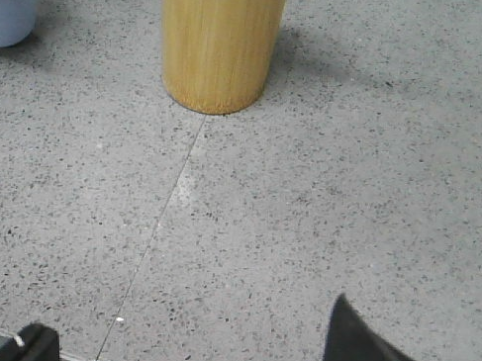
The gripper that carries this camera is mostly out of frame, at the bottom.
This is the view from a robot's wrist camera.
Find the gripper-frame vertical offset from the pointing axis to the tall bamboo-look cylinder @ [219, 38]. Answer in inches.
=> The up/down offset of the tall bamboo-look cylinder @ [219, 38] from the tool axis, in the gripper's own frame, is 2.8 in up.
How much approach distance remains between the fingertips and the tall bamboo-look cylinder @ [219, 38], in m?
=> The tall bamboo-look cylinder @ [219, 38] is 0.226 m ahead.
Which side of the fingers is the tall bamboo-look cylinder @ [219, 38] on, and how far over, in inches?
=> My estimate is 0.8 in right.
